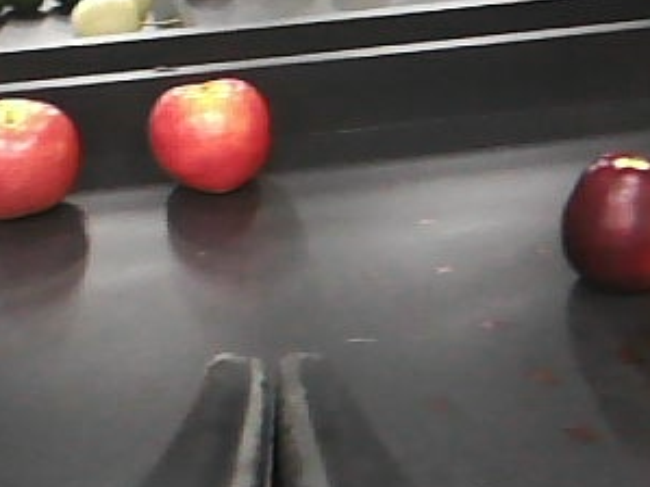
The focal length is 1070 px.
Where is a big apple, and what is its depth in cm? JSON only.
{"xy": [16, 153], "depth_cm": 81.4}
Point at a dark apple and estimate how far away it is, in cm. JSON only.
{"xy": [625, 229], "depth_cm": 64.2}
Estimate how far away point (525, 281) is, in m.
0.697
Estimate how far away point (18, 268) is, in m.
0.772
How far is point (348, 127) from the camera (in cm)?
98.1
